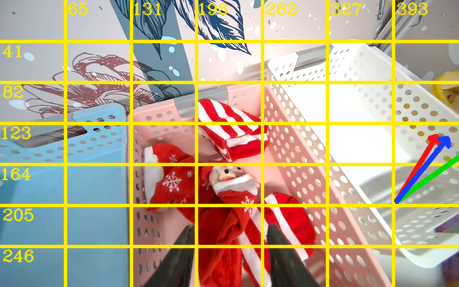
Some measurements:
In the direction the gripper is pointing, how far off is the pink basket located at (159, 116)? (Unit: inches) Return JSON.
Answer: {"value_in": 6.5}
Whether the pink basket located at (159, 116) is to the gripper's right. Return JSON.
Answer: {"value": false}
